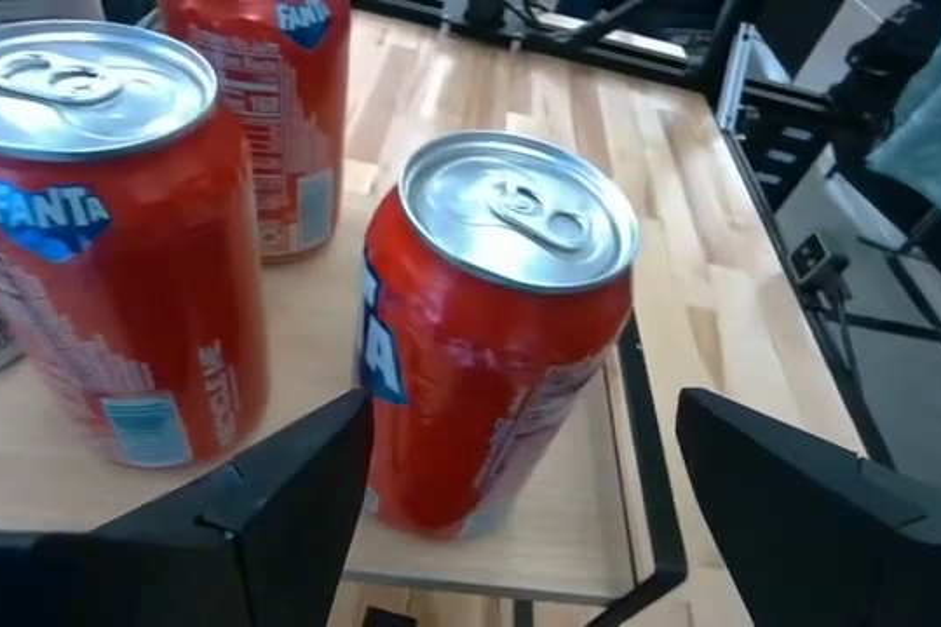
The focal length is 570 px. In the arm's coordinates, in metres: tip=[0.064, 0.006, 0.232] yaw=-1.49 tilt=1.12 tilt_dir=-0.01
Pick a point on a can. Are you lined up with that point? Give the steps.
Can: pixel (494, 331)
Spot straight below the gripper: (448, 591)
Gap right in the picture ≈ -0.009 m (measured parallel to the ground, though from here the point appears right of the landing spot)
Gap up in the picture ≈ 0.015 m
Picture right, in the arm's axes = (cos(yaw), sin(yaw)) = (cos(-1.49), sin(-1.49)) = (0.081, -0.997)
Picture up, in the arm's axes = (-sin(yaw), cos(yaw)) = (0.997, 0.081)
Move = gap right × picture right + gap up × picture up = -0.009 × (0.081, -0.997) + 0.015 × (0.997, 0.081) = (0.014, 0.010) m
New position = tip + move = (0.064, 0.006) + (0.014, 0.010) = (0.078, 0.016) m
Length of the move = √(0.014² + 0.010²) = 0.017 m
Lined up (within 0.02 m)? 0.017 < 0.02, so yes
